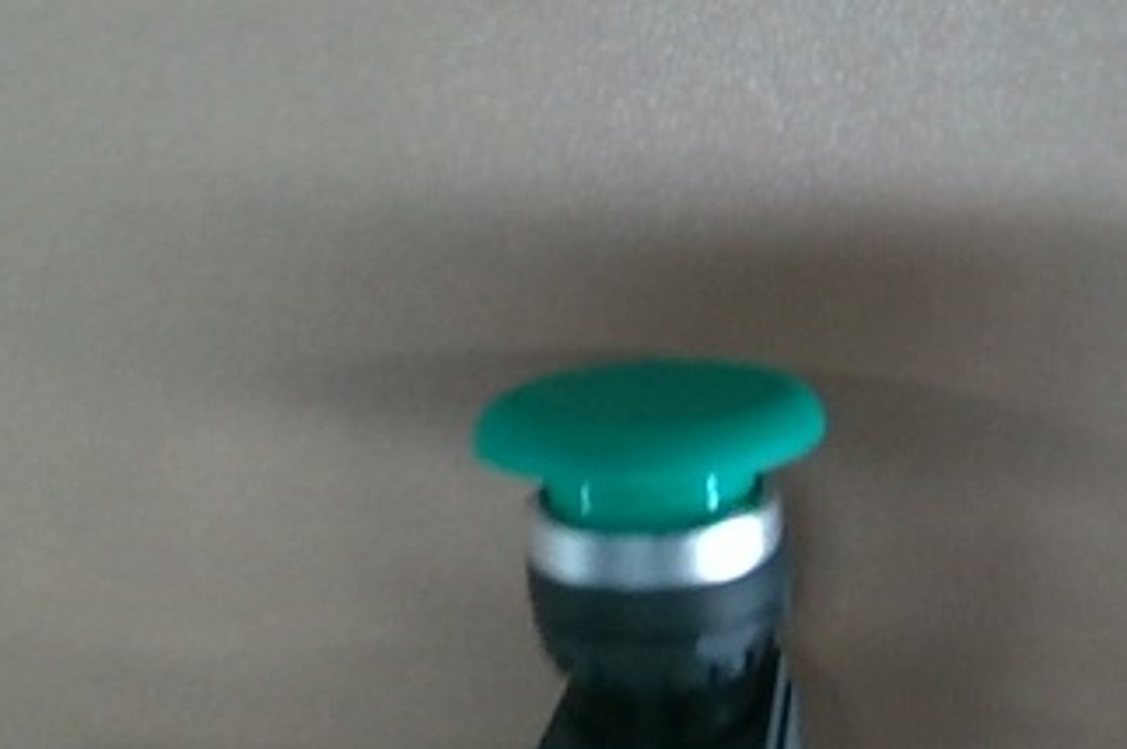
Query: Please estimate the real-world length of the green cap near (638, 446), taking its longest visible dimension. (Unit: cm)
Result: Looks like 3.6 centimetres.
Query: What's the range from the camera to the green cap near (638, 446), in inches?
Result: Its depth is about 5.4 inches.
